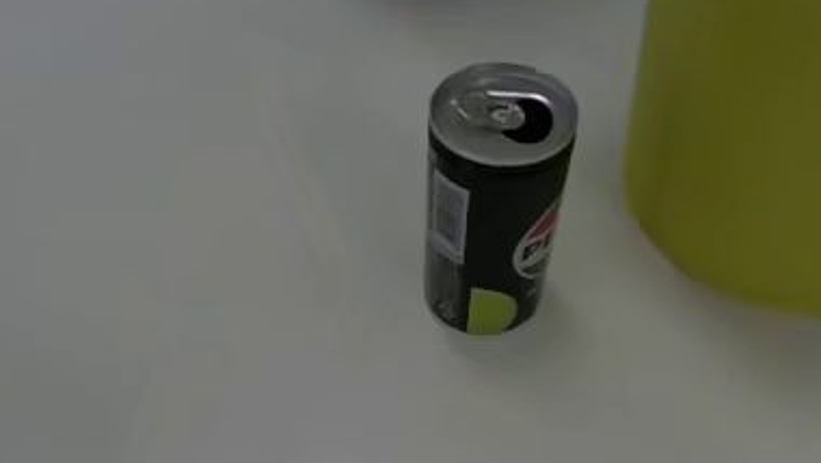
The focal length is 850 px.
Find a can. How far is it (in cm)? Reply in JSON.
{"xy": [498, 156], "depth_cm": 28.5}
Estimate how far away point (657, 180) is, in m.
0.370
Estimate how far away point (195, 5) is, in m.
0.504
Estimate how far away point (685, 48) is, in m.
0.315
